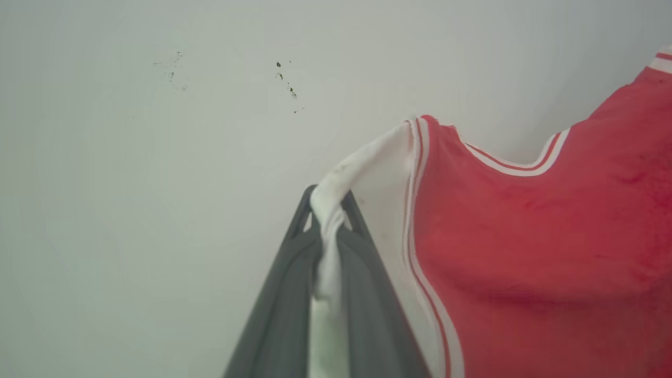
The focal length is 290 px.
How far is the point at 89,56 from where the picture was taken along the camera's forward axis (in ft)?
0.89

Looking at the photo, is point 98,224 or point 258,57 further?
point 258,57

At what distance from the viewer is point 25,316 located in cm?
27.5

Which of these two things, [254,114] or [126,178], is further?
[254,114]

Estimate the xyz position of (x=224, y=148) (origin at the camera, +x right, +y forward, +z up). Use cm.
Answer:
(-12.2, 31.3, 4.4)

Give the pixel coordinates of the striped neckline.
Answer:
[518, 167]

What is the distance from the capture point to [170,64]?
0.949ft

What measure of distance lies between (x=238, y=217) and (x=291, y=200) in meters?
0.06

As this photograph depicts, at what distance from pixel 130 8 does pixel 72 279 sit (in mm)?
273

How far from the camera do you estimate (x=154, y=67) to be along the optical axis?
0.29m

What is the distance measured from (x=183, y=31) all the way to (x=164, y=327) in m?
0.31

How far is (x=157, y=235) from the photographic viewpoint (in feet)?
0.92

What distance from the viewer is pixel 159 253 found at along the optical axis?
0.28 metres

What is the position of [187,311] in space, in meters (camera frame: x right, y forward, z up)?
(-0.153, 0.301, -0.126)

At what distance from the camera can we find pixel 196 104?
302 millimetres

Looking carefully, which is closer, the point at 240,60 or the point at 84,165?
the point at 84,165

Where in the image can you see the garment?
(554, 235)

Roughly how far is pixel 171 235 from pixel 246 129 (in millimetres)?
134

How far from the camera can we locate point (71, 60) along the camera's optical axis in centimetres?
26.6
